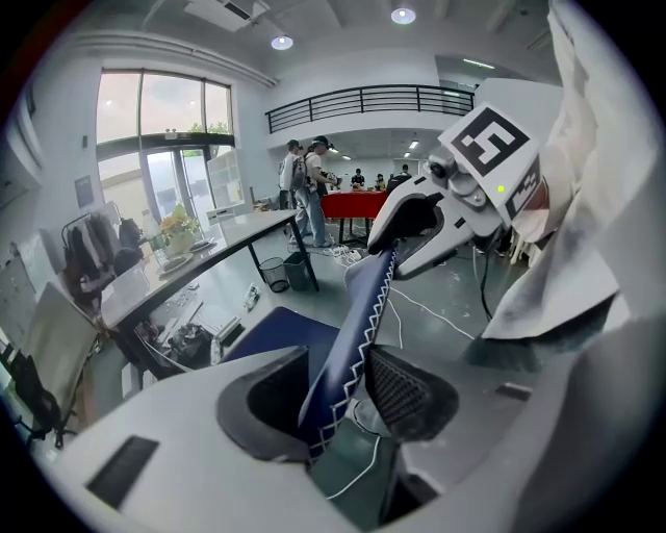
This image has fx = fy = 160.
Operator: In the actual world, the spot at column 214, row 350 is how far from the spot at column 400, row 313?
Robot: 140.1 cm.
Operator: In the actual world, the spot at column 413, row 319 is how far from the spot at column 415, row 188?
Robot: 117.0 cm.
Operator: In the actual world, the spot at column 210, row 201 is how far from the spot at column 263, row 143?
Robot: 267.2 cm.
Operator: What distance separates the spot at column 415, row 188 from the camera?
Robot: 15.5 cm.
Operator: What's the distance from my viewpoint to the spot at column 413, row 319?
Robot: 109.1 cm.
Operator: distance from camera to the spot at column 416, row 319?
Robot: 108.5 cm.
